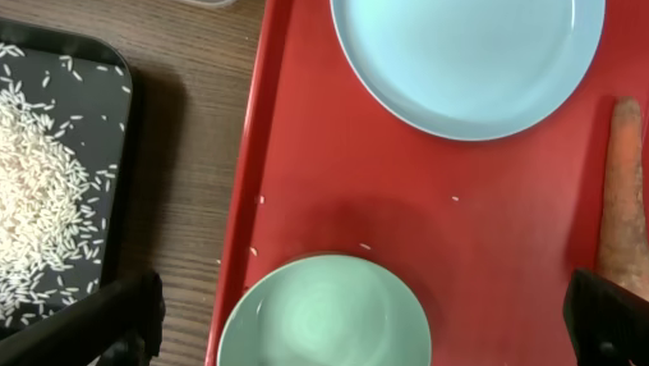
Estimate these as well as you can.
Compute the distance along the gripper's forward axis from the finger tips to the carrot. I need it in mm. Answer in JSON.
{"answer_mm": 142}
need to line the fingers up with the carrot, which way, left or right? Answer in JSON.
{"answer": "right"}
